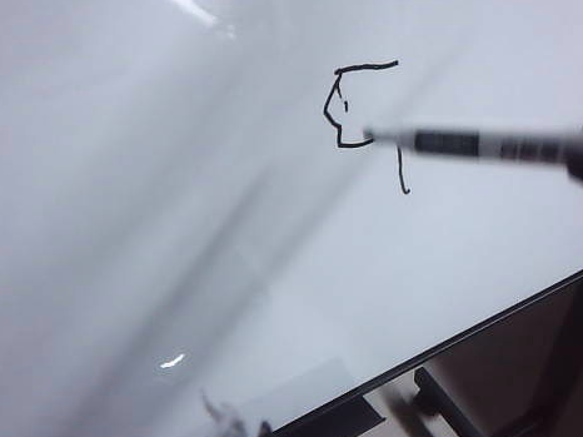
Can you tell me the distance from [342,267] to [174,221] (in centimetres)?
13.8

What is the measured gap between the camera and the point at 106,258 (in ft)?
0.948

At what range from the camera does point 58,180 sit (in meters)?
0.252

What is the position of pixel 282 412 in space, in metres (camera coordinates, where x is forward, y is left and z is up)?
(0.464, 0.008, -0.158)

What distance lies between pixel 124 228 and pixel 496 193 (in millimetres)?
282

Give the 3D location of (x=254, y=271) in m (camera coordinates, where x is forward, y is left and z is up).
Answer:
(0.349, 0.023, -0.032)

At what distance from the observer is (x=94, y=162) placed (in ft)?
0.838

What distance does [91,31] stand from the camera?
224 millimetres

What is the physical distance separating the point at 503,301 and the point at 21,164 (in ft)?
1.484

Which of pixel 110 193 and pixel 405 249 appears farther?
pixel 405 249

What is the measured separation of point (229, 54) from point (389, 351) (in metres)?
0.324

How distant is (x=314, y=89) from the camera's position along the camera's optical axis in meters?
0.291

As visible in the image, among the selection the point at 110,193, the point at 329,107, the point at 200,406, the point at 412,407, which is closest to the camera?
the point at 110,193

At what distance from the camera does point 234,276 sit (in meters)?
0.342

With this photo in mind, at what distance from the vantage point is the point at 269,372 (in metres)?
0.421

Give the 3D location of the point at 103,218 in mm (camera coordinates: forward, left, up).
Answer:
(275, 90, 0)

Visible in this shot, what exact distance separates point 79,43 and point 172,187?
82mm

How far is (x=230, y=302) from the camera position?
0.354 m

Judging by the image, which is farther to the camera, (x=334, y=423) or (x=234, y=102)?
(x=334, y=423)

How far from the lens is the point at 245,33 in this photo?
0.837 ft

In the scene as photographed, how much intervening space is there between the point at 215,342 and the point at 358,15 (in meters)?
0.218

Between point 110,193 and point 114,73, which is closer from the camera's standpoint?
point 114,73

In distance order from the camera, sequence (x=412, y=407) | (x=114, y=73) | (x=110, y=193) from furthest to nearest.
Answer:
(x=412, y=407) → (x=110, y=193) → (x=114, y=73)
